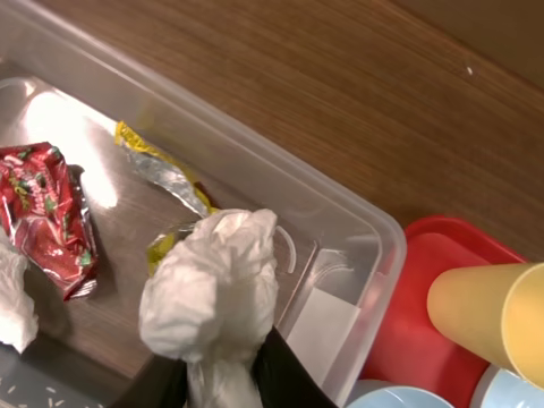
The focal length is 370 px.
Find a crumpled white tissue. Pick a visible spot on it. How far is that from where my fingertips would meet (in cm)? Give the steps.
Where the fingertips would meet: at (223, 335), depth ≈ 9.5 cm
Crumpled white tissue: at (210, 285), depth ≈ 7.7 cm
Forward = object depth - fingertip depth = 7.7 - 9.5 = -1.8 cm
Right of the fingertips ≈ -0.3 cm
Down from the fingertips ≈ -1.7 cm
Distance = sqrt(forward^2 + right^2 + down^2) = sqrt((-1.8)^2 + (-0.3)^2 + (-1.7)^2) = 2.5 cm
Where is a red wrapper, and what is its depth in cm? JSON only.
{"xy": [43, 215], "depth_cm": 25.2}
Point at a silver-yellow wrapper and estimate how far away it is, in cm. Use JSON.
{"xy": [161, 173], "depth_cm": 25.5}
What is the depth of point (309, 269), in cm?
29.0
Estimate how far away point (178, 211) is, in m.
0.284
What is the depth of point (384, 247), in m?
0.203
